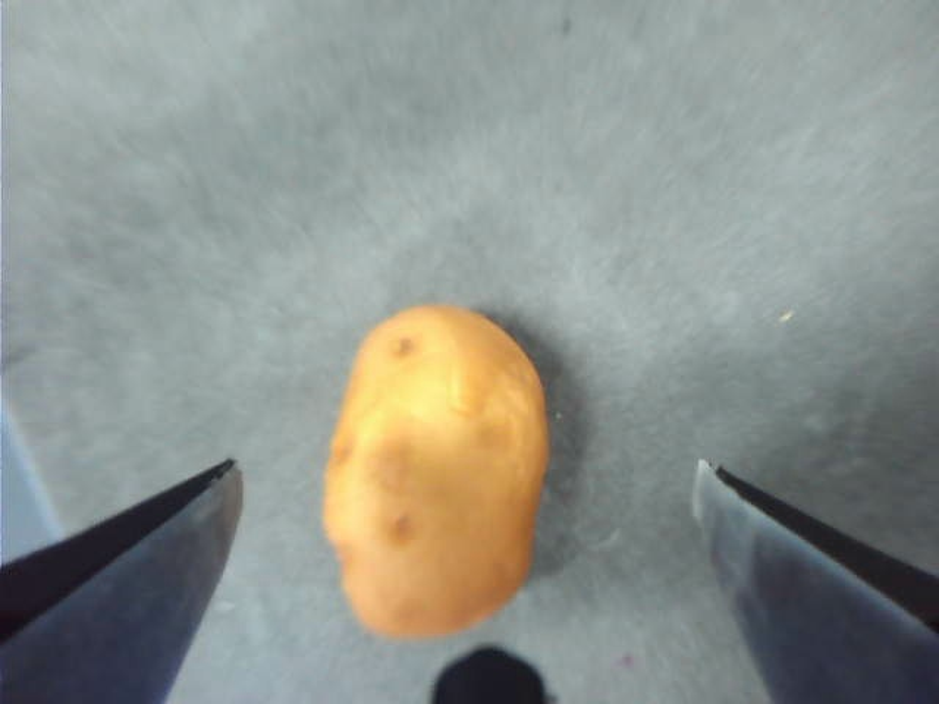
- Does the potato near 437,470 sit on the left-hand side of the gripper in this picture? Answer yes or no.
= yes
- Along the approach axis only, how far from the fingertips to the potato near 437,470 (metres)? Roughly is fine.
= 0.03
